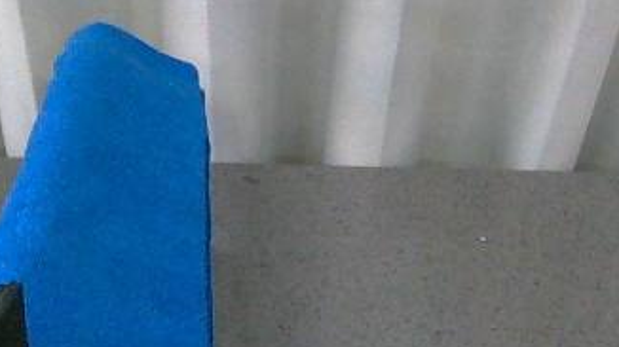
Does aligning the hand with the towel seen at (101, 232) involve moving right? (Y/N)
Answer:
N
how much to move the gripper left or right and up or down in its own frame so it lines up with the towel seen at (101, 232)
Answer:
You'd move 7.9 centimeters to the left and 12.7 centimeters down.
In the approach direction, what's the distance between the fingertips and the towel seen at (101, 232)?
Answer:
Still 19.7 centimeters.
